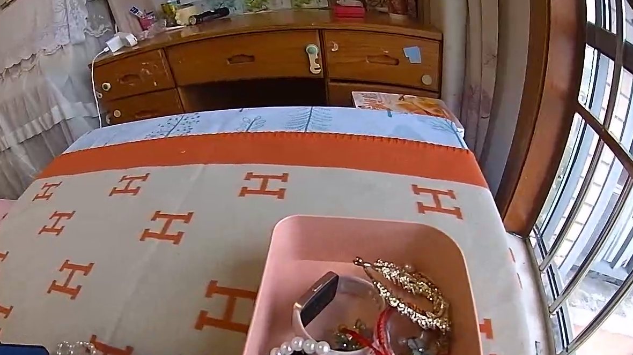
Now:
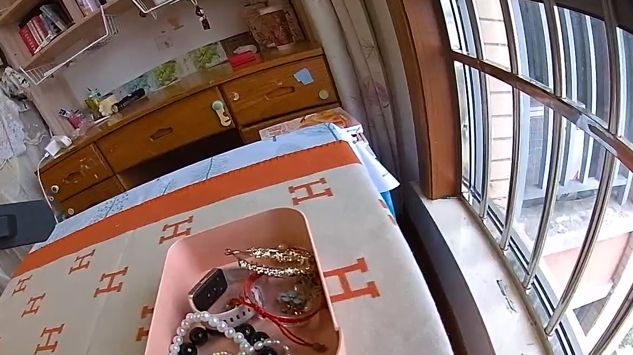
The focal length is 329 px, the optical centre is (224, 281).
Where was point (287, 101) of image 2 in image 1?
[387, 72]
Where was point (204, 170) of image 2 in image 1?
[301, 119]
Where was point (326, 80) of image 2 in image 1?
[434, 66]
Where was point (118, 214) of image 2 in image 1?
[185, 137]
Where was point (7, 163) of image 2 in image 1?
[61, 49]
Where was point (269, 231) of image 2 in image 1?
[402, 246]
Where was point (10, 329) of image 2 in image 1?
[22, 246]
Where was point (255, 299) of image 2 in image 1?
[386, 344]
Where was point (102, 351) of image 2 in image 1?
[143, 325]
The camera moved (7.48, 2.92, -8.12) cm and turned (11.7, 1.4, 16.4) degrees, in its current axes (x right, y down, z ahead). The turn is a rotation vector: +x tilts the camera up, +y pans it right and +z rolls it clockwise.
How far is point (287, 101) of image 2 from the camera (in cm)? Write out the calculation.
Same point in image 1: (387, 72)
Lens distortion: too large to triangulate
Estimated depth ~ 88.6 cm
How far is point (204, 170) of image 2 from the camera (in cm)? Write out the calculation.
Same point in image 1: (301, 119)
Lens distortion: too large to triangulate
Estimated depth ~ 53.2 cm
